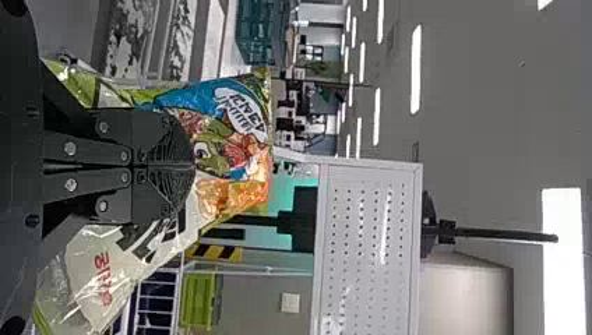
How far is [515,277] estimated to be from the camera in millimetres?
2032

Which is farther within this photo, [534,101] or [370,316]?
[534,101]

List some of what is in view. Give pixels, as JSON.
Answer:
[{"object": "slim black links", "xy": [90, 183]}]

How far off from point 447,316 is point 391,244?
6.390ft

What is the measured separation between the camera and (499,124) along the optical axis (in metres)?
2.298

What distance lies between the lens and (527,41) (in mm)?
2086

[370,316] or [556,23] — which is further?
[556,23]

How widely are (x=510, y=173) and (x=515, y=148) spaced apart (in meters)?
0.180

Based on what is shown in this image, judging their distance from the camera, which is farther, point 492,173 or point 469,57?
point 469,57

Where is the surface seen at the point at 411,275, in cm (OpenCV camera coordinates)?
(21.1, 20.1, 55.2)

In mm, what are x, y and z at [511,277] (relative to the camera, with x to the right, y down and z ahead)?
(1497, 771, 2079)

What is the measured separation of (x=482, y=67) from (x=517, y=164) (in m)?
0.976

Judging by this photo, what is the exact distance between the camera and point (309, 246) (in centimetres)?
153.0

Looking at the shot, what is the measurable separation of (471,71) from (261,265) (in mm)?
2502

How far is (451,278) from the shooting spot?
2.093m

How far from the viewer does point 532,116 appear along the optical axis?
6.479ft

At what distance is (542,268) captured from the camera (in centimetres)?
182.4

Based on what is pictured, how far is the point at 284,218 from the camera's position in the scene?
4.725ft
